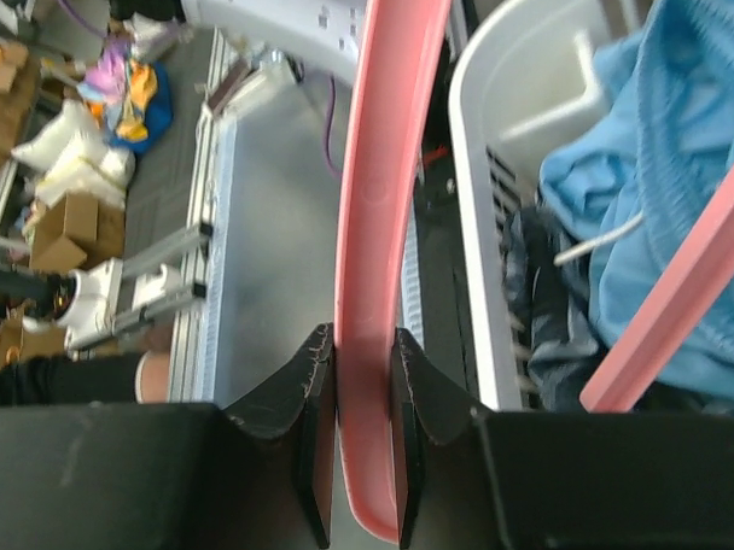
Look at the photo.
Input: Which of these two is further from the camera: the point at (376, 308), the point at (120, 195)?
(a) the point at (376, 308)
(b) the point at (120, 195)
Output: (b)
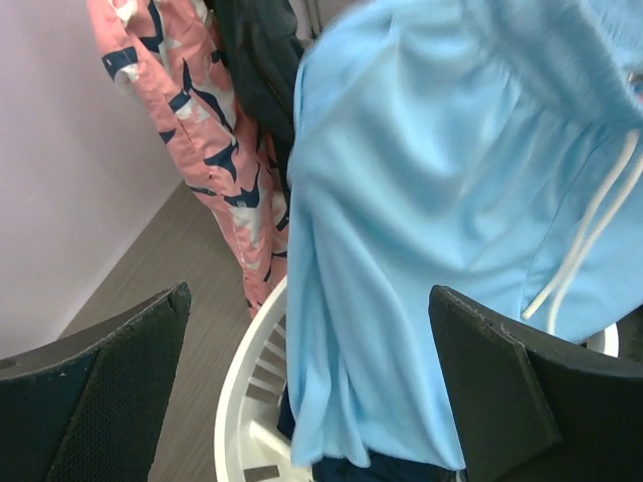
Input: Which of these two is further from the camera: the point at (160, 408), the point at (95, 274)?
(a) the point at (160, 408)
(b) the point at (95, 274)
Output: (b)
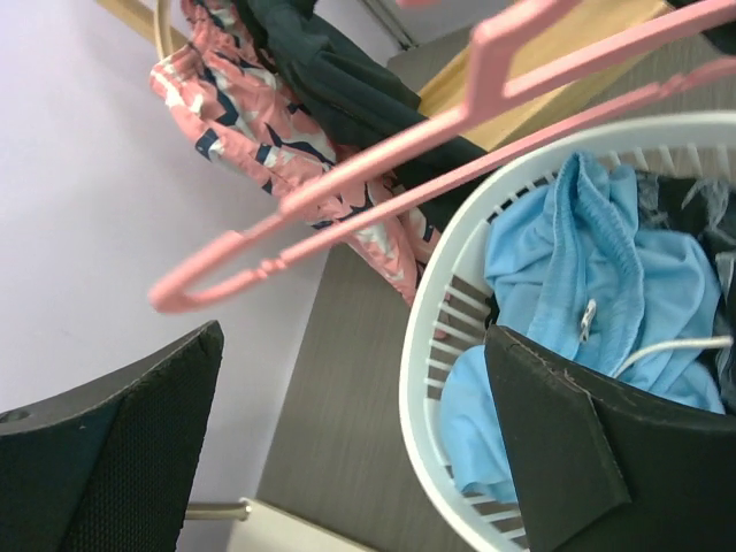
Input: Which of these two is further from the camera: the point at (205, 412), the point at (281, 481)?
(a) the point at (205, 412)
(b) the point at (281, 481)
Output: (b)
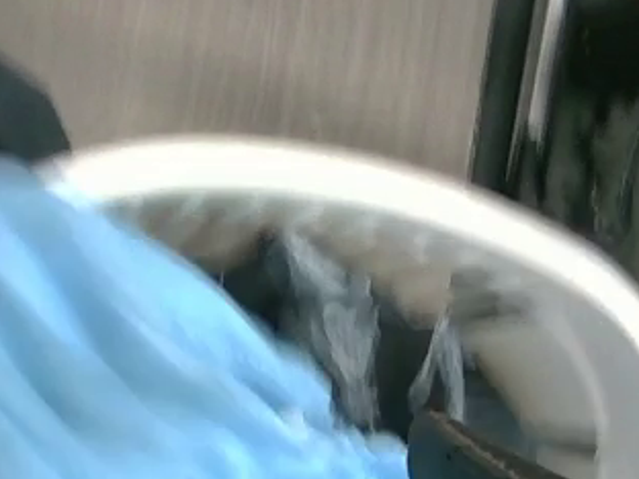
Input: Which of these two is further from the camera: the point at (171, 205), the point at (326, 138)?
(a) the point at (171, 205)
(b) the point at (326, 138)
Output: (b)
